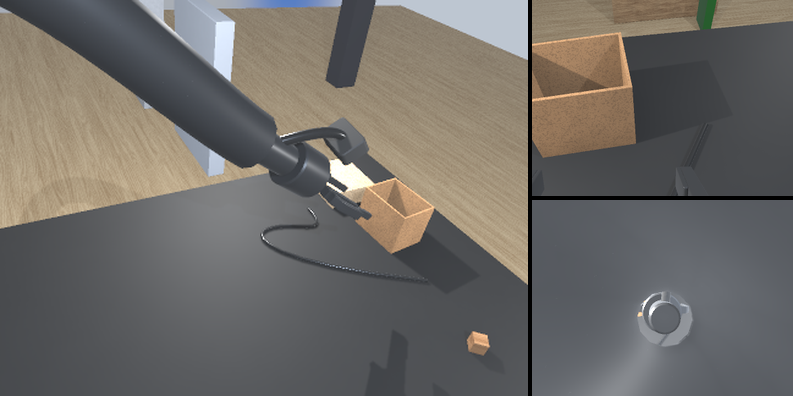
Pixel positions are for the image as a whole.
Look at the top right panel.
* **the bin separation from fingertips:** 13 centimeters.
